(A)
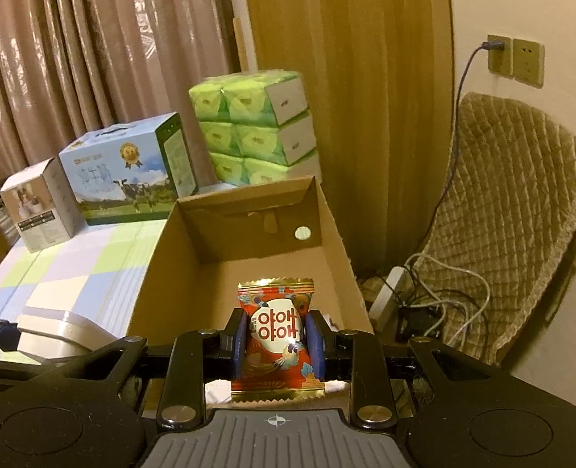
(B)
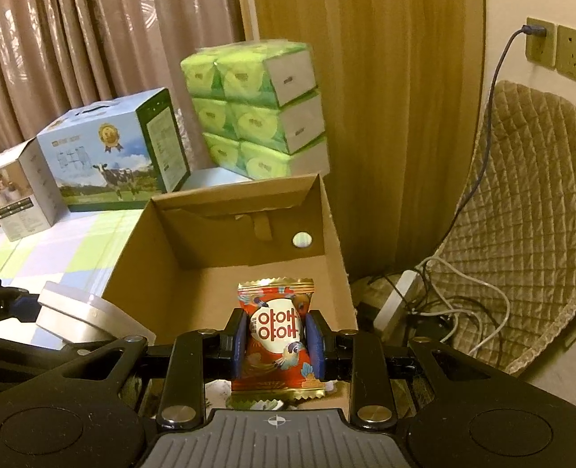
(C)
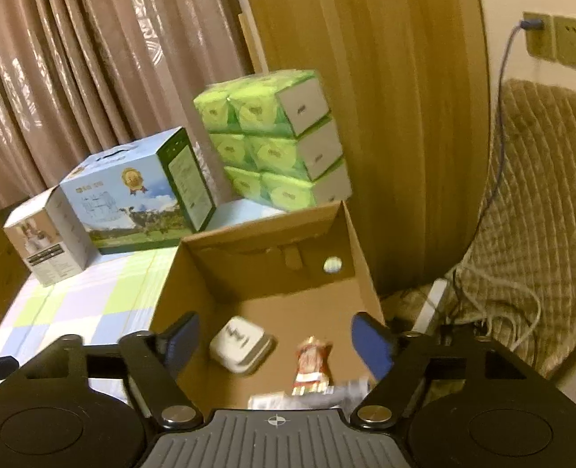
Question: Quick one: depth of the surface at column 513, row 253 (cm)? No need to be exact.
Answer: Measured from the camera, the surface at column 513, row 253 is 60 centimetres away.

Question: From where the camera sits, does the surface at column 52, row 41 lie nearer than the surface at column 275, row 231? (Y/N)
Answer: N

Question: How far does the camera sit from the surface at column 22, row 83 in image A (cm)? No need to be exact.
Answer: The surface at column 22, row 83 in image A has a depth from the camera of 114 centimetres.

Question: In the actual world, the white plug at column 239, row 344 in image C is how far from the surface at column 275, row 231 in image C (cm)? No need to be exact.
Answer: The white plug at column 239, row 344 in image C and the surface at column 275, row 231 in image C sit about 14 centimetres from each other.

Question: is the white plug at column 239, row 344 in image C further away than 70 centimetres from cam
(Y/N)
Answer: N

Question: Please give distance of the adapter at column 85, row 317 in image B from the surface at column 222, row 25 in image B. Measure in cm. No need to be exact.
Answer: Going straight from the adapter at column 85, row 317 in image B to the surface at column 222, row 25 in image B covers 137 centimetres.

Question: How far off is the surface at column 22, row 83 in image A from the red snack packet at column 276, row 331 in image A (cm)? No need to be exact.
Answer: The Euclidean distance from the red snack packet at column 276, row 331 in image A to the surface at column 22, row 83 in image A measures 182 centimetres.

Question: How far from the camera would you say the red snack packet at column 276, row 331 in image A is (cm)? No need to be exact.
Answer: In camera coordinates, the red snack packet at column 276, row 331 in image A has a depth of 13 centimetres.

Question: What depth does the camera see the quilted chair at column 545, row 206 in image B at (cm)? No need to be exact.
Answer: The quilted chair at column 545, row 206 in image B sits 45 centimetres from the camera.

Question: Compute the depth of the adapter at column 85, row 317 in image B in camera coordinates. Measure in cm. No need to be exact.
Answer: The adapter at column 85, row 317 in image B appears at a camera distance of 14 centimetres.

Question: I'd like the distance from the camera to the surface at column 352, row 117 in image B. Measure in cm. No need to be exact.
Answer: Looking through the camera, the surface at column 352, row 117 in image B is about 66 centimetres away.

